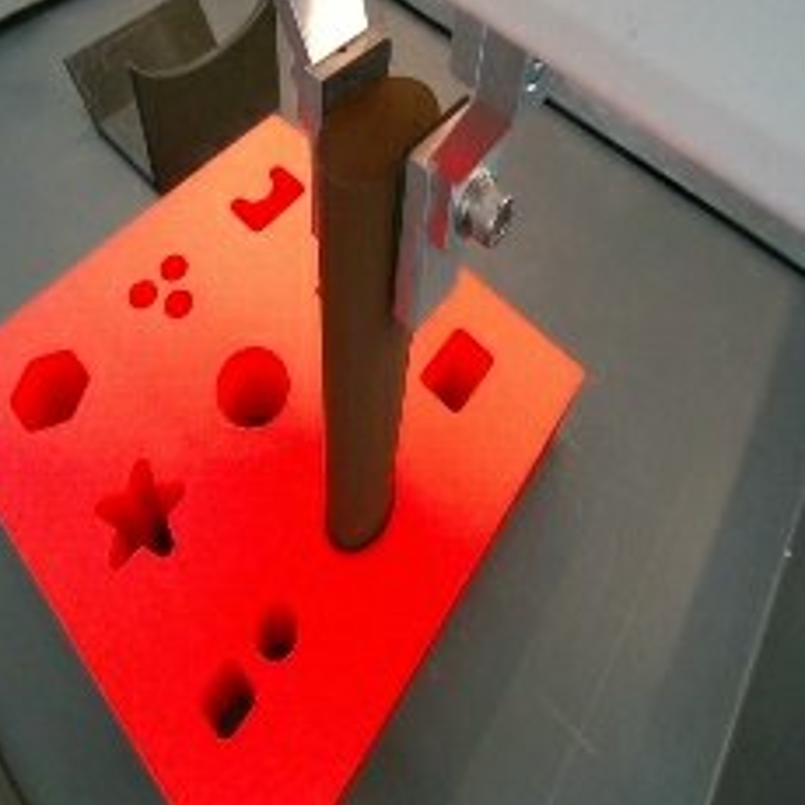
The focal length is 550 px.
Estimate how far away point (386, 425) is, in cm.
17.0
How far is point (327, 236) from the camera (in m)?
0.120
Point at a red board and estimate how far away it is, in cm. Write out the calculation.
Position in the image: (148, 432)
Edges: (108, 247), (424, 648)
Size in the image = √((424 - 108)² + (648 - 247)²) = 511 px
True size ≈ 22.0 cm
Depth = focal length × true size / size in the image = 550 × 22.0 / 511 = 23.7 cm
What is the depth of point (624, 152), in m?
0.425
